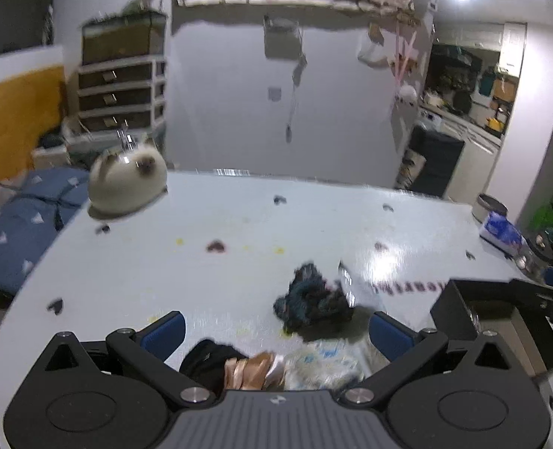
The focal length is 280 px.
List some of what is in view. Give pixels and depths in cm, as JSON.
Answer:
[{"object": "table", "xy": [136, 275], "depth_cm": 35.9}]

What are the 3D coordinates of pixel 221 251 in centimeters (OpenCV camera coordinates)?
(-8.5, 4.1, 42.5)

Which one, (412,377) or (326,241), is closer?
(412,377)

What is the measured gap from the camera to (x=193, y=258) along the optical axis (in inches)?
15.90

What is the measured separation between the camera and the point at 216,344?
0.266 meters

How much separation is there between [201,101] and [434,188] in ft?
4.278

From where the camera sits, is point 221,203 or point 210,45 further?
point 210,45

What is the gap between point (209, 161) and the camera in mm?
1243

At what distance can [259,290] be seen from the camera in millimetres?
368

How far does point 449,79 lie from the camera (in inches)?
99.73

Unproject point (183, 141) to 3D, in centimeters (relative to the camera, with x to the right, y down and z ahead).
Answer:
(-42.1, -38.4, 118.3)

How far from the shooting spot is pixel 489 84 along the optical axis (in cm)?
194.3

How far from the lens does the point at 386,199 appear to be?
654 millimetres

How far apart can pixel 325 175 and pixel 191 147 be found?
64.1 centimetres

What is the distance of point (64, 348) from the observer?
66 millimetres

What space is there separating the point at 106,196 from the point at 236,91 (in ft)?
2.732

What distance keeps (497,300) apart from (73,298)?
2.156 feet

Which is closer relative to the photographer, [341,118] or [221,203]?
[221,203]
